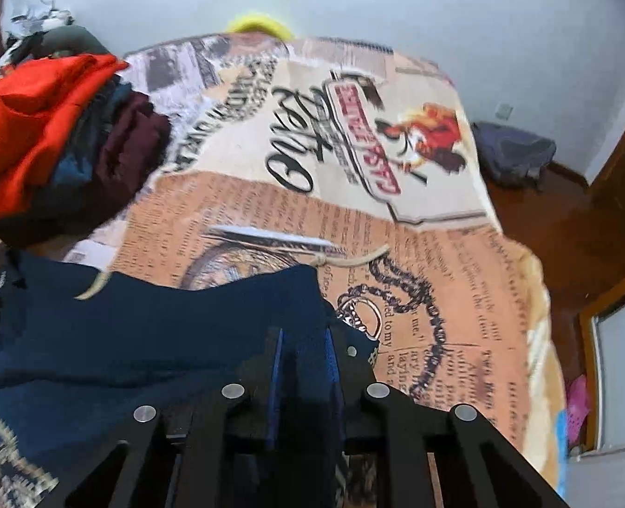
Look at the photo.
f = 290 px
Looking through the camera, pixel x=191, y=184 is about 27 centimeters away.
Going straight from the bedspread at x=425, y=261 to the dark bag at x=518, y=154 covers 116 centimeters.
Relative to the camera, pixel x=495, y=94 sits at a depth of 101 centimeters.
